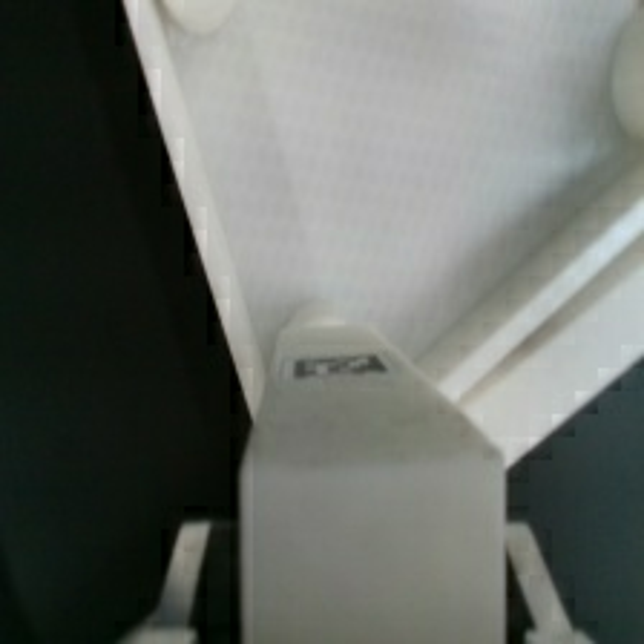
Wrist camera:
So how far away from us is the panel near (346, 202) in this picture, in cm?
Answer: 19.1
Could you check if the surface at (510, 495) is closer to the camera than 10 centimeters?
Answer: No
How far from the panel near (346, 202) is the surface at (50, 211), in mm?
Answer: 116
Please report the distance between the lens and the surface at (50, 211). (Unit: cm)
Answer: 17.6
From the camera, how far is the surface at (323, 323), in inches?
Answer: 7.4
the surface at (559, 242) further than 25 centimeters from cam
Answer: No
